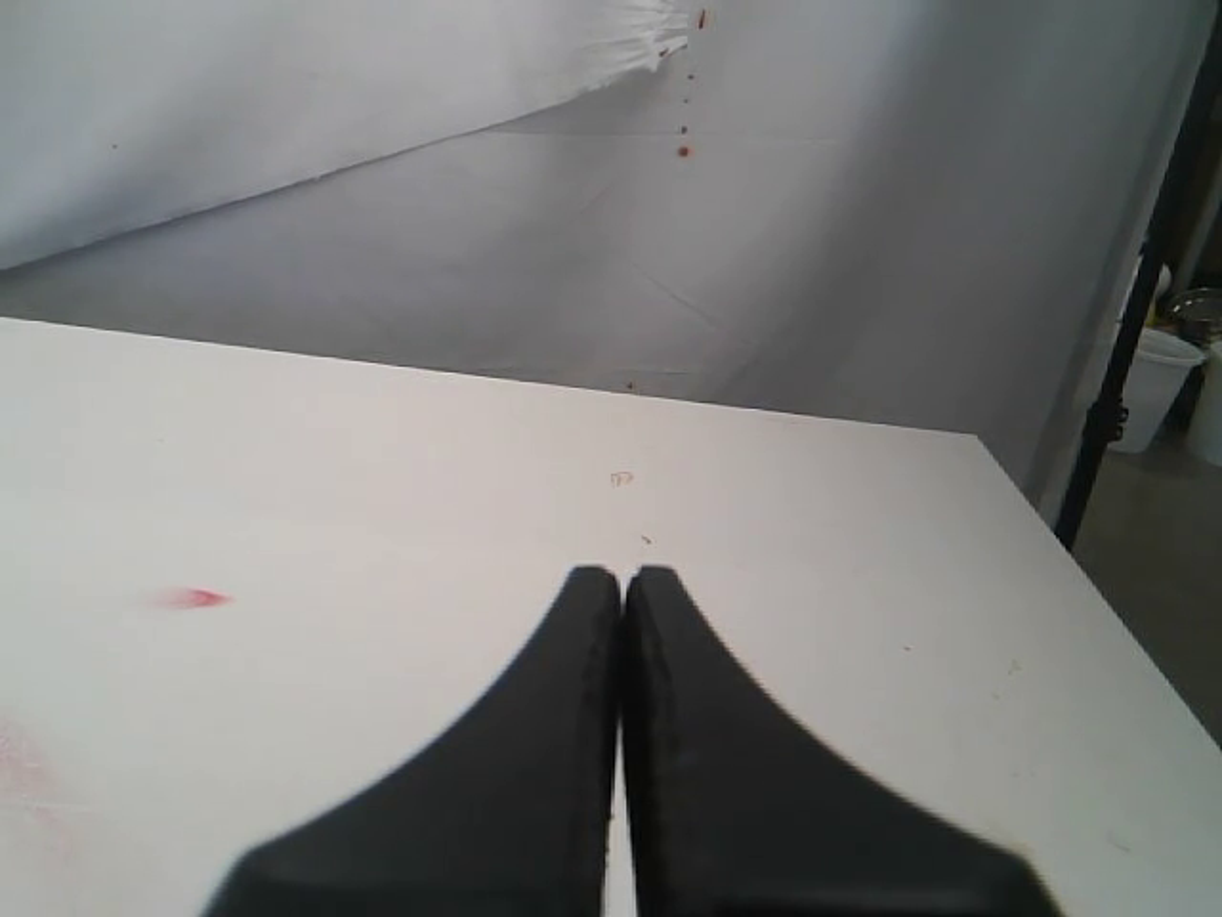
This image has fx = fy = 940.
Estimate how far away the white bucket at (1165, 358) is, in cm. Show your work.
Actual size ≈ 32.2 cm
Edge pixels: (1137, 451), (1175, 336)
Size in the image = √((1175 − 1137)² + (451 − 336)²) = 121 px
Distance = focal length × actual size / size in the image = 940 × 32.2 / 121 = 250.1 cm
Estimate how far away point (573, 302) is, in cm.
98.2
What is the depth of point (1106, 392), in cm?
98.4
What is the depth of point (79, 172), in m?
0.908
